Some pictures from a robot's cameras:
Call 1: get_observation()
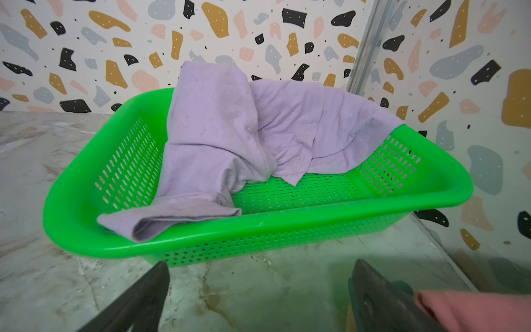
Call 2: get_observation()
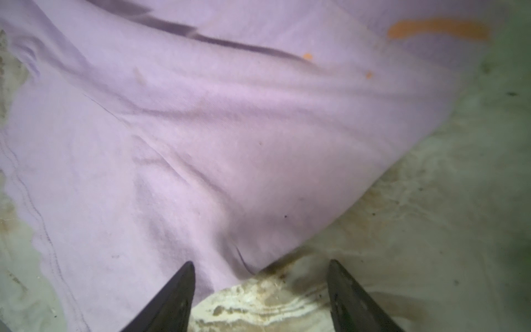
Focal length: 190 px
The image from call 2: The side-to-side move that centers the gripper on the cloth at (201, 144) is 3.4 cm left.
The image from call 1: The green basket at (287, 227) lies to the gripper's right.
